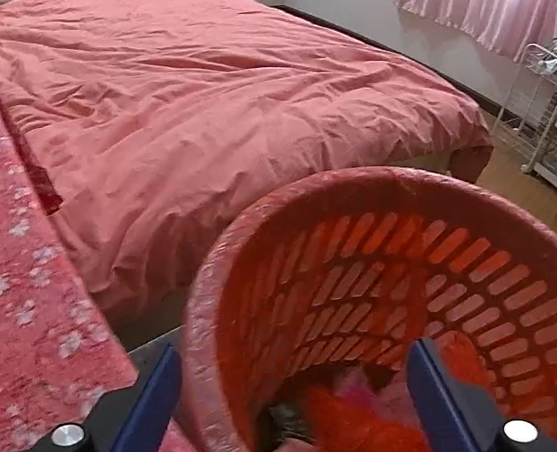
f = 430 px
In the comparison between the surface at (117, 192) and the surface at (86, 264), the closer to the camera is the surface at (86, 264).
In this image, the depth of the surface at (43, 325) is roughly 16.9 centimeters.
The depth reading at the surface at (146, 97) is 85.6 centimeters.
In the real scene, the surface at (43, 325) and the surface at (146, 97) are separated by 77.5 centimeters, point to point.
